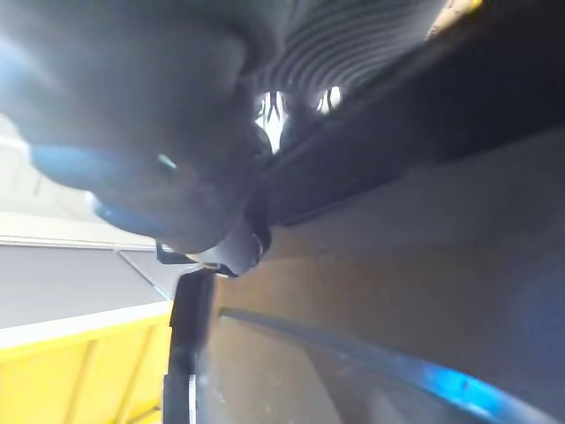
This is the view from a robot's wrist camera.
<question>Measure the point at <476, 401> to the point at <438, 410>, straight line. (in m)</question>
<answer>0.010 metres</answer>
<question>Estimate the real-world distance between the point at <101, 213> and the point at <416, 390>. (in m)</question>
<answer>0.100 metres</answer>
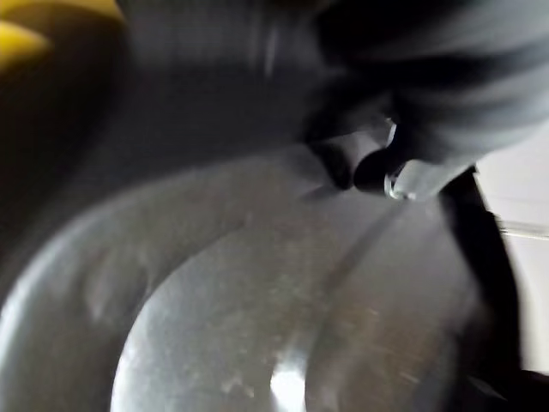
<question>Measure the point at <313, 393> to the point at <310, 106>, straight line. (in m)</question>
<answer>0.114 metres</answer>
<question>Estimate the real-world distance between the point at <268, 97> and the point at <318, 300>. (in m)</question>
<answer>0.086 metres</answer>
